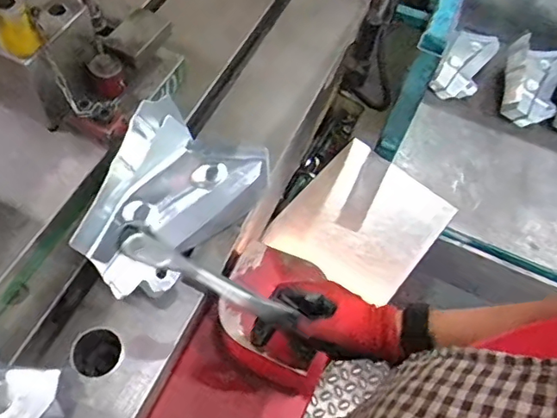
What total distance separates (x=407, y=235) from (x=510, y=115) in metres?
0.57

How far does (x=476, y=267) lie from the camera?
3.700 ft

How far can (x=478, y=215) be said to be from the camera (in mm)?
1136

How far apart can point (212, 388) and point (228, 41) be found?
0.51 metres

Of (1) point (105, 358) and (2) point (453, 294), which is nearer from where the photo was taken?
(1) point (105, 358)

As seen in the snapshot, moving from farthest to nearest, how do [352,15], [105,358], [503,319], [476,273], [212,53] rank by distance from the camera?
[476,273]
[352,15]
[212,53]
[105,358]
[503,319]

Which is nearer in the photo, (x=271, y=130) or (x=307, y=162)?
(x=271, y=130)

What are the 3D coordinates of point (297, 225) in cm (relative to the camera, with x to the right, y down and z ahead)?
(3.2, 2.8, 92.3)

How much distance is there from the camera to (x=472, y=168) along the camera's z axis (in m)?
1.23

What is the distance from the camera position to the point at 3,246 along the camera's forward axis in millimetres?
558

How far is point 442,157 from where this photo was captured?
4.079 ft

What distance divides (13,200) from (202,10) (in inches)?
17.88

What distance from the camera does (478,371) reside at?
0.27m

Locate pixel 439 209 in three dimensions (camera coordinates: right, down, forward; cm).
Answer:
(27.9, 0.1, 93.2)

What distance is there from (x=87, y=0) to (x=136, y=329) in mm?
412

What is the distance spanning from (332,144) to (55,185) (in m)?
0.58

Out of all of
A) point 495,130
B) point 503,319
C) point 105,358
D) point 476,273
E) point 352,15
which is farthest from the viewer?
point 495,130

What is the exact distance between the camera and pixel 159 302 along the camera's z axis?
0.58 m

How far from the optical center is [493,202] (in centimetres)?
117.1

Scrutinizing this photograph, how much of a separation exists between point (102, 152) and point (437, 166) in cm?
83.5

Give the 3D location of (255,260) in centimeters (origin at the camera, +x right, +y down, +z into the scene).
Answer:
(-2.6, 5.9, 60.3)

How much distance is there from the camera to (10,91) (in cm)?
62.3
